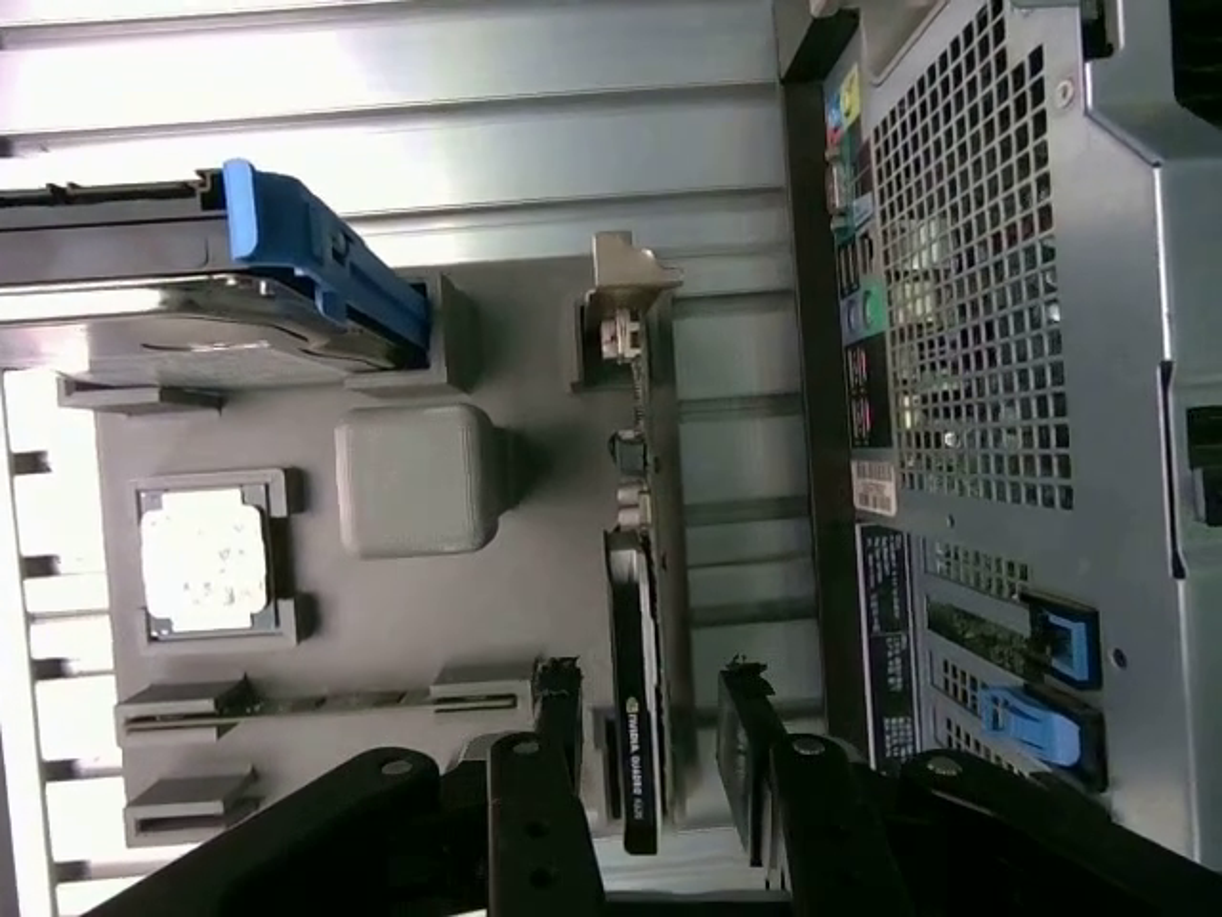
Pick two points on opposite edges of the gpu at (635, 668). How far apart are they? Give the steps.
True size ≈ 9.4 cm
Endpoints: (626, 529), (647, 855)
Size in the image = √((647 - 626)² + (855 - 529)²) = 327 px
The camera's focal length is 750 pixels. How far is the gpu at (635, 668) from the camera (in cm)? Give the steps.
Depth = focal length × true size / size in the image = 750 × 9.4 / 327 = 21.6 cm
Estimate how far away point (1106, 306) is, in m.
0.134
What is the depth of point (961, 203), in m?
0.182
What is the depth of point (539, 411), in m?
0.281
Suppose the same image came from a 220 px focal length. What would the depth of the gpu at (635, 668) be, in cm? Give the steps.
Depth = focal length × true size / size in the image = 220 × 9.4 / 327 = 6.3 cm
